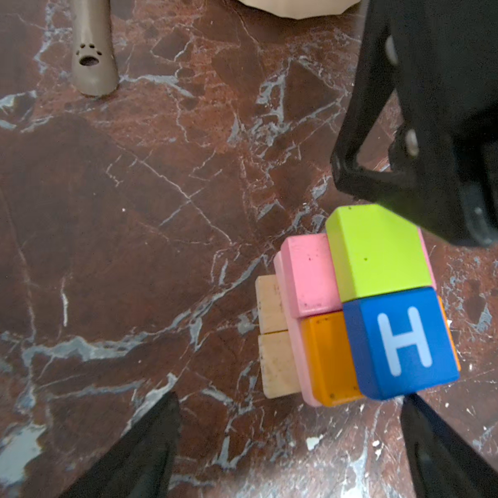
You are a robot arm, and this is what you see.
### Any idea how wide the blue cube at column 400, row 339 is?
A) 2 centimetres
B) 3 centimetres
B

### What's the distance to the orange block at column 331, row 367 from the camera position?
A) 22 centimetres
B) 104 centimetres
C) 10 centimetres
D) 47 centimetres
C

